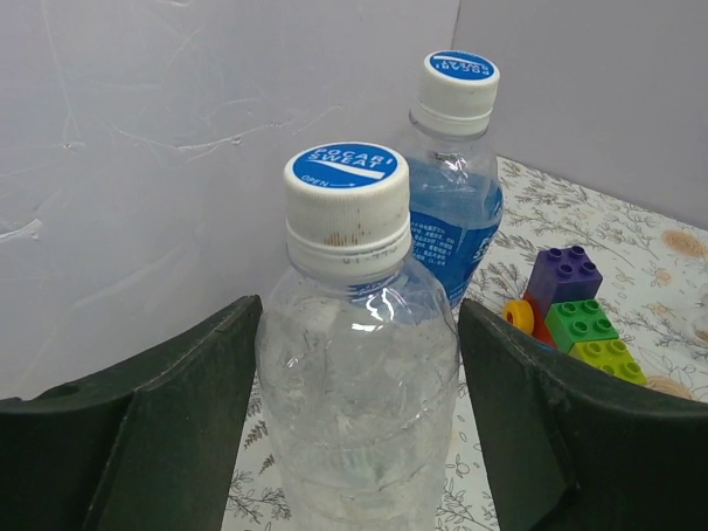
Give the horizontal offset in the image from the fingertips to the cap at (346, 188). Answer: 0.3 cm left
How distant is the bottle at (359, 356) from the gripper fingertips? Answer: 3.0 cm
